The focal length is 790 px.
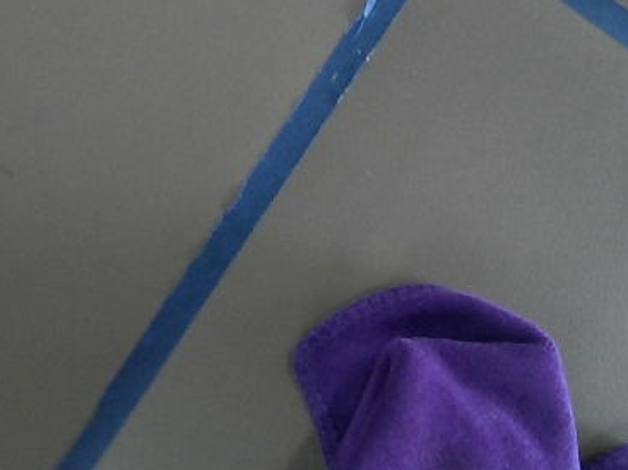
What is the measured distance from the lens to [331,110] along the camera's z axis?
0.232m

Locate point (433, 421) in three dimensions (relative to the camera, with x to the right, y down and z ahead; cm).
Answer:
(3.0, 4.7, 20.2)

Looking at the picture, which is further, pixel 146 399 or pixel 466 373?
pixel 146 399

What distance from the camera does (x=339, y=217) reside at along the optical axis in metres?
0.235

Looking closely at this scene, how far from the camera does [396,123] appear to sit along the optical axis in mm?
234

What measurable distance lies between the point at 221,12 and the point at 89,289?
0.289ft

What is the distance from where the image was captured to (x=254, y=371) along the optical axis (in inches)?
9.32

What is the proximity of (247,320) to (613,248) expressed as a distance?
0.378ft

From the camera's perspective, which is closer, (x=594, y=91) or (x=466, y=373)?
(x=466, y=373)

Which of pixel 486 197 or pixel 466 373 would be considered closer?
pixel 466 373

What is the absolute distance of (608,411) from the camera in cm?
24.9

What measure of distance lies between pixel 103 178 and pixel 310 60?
0.069 metres

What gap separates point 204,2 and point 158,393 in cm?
11.4

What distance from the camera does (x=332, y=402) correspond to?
23.5cm

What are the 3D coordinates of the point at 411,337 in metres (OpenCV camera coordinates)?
(0.029, 0.030, 0.234)

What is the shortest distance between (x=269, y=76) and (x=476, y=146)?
0.216 feet

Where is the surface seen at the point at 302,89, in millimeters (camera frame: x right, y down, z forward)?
(-4, -43, 231)

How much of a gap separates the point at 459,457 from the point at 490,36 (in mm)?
122

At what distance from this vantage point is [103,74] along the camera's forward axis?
0.737 feet

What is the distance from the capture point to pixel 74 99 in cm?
22.4

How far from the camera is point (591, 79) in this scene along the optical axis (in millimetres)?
239
